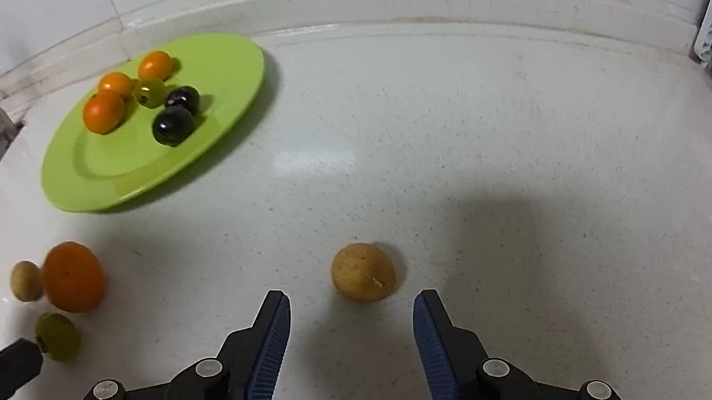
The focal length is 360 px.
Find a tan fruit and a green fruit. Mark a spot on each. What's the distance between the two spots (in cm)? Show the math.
Tan fruit: pixel (361, 271), depth ≈ 14.2 cm
Green fruit: pixel (58, 337), depth ≈ 13.4 cm
Difference across the image ≈ 16.5 cm
Depth difference = 14.2 − 13.4 = 0.8 cm
Distance = √(difference across the image² + depth difference²) = √(16.5² + 0.8²) = 16.5 cm
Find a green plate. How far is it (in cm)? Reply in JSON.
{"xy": [87, 173], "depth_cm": 22.7}
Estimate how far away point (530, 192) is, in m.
0.185
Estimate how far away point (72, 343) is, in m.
0.142
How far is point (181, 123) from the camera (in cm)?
21.9
